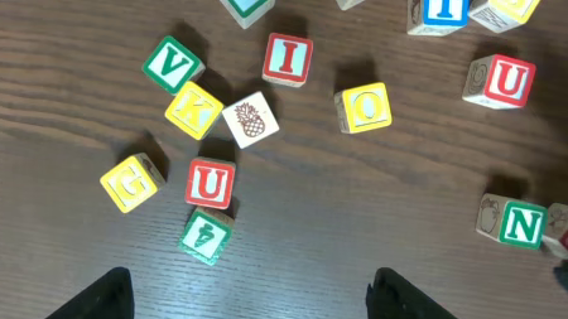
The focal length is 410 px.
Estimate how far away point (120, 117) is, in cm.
31.0
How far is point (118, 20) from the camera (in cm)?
30.6
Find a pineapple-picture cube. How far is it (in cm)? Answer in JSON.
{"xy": [249, 116], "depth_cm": 27.8}
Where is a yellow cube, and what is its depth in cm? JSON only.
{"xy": [134, 179], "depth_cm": 28.2}
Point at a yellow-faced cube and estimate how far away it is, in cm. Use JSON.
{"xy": [361, 102], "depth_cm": 27.7}
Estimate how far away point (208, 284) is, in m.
0.32
